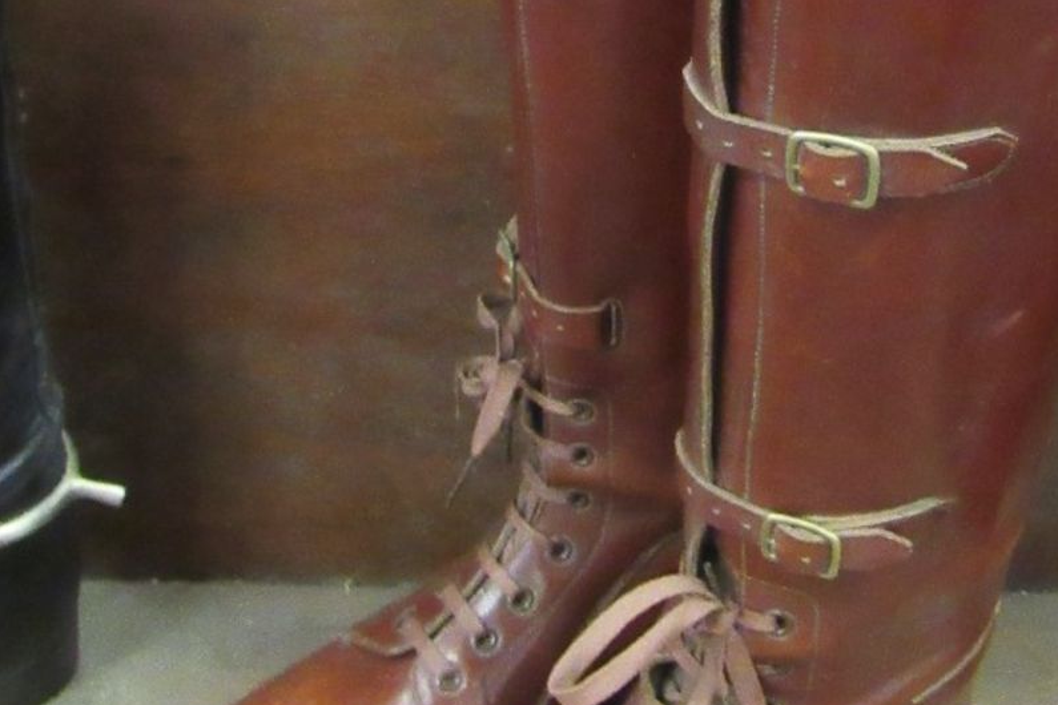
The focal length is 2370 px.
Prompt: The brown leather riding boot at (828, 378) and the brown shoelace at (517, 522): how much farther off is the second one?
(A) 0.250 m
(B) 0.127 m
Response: (B) 0.127 m

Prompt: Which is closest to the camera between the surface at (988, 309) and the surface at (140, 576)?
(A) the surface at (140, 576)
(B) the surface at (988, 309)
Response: (B) the surface at (988, 309)

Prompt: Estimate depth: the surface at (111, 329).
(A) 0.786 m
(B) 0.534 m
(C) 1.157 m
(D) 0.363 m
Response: (A) 0.786 m

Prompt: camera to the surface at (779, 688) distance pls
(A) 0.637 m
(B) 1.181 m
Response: (A) 0.637 m

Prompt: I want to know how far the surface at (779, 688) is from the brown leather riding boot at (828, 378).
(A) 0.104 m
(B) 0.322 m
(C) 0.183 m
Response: (A) 0.104 m

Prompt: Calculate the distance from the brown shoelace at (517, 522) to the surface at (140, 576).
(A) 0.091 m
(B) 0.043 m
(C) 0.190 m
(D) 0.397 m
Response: (C) 0.190 m

